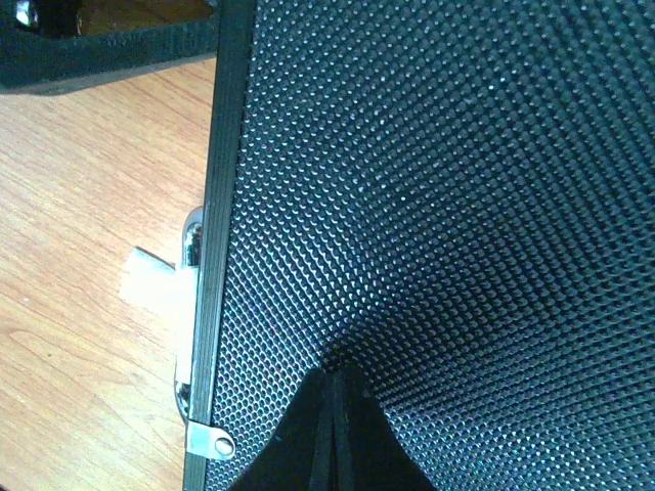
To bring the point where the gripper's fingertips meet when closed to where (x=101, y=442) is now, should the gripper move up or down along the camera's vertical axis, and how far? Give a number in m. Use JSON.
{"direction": "down", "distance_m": 0.072}

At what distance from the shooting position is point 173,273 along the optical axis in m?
0.167

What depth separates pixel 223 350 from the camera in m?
0.103

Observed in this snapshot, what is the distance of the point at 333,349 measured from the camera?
0.094m

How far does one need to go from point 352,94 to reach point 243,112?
0.025 m

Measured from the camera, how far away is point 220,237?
95 millimetres

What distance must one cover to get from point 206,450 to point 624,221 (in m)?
0.114

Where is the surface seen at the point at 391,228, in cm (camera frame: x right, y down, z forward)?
(1.3, -0.3, 8.4)

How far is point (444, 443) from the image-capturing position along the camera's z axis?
0.092 m

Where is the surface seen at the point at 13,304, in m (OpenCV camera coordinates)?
(-0.160, 0.030, 0.202)

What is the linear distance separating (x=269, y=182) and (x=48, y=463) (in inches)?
9.97

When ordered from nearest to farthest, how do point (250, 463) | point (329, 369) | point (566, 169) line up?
point (250, 463) → point (566, 169) → point (329, 369)

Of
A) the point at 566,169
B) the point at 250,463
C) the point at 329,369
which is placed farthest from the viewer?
the point at 329,369

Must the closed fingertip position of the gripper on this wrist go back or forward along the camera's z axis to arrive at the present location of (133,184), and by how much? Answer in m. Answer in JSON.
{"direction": "forward", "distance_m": 0.065}

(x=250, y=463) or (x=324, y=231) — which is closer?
(x=250, y=463)

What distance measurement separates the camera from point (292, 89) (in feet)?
0.274

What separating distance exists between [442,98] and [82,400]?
0.228m

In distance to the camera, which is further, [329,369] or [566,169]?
[329,369]

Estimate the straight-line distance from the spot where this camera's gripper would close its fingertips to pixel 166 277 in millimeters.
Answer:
103

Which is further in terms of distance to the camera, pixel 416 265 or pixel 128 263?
pixel 128 263

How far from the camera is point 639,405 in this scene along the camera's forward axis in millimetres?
80

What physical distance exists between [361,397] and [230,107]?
0.066m

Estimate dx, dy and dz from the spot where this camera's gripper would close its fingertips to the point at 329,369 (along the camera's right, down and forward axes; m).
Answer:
(-0.001, -0.004, 0.000)

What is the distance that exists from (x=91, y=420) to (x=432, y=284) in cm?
21.2

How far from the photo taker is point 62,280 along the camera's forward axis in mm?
187

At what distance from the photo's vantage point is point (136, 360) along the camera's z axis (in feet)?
0.616

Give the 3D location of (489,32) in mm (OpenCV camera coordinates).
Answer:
(29, -38, 71)
